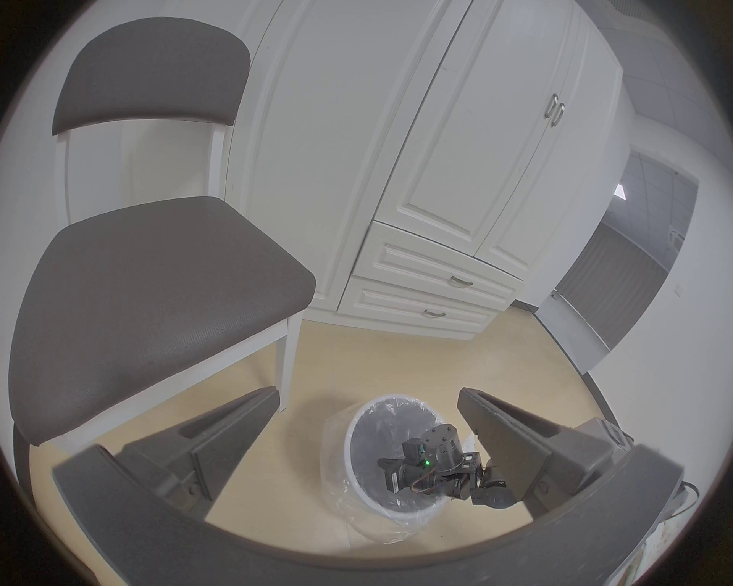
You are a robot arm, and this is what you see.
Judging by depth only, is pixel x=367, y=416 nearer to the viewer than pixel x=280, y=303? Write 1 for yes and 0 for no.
0
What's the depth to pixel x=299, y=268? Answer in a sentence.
Pixel x=299, y=268 appears at a camera distance of 24.7 cm.
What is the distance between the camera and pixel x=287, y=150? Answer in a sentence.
In this image, the depth of pixel x=287, y=150 is roughly 38.1 cm.
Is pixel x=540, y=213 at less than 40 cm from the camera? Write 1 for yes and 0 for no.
0
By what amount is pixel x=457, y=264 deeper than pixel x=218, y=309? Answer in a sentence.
With pixel x=218, y=309 set to zero depth, pixel x=457, y=264 sits at 49.9 cm.
